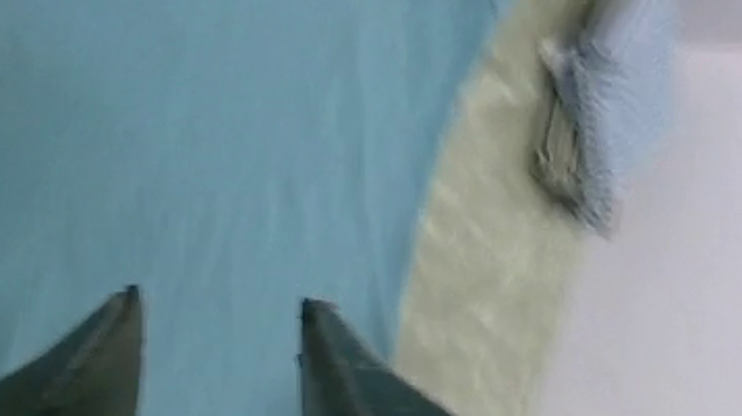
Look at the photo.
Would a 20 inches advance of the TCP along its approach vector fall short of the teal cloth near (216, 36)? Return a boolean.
False
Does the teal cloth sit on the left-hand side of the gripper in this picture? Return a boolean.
True
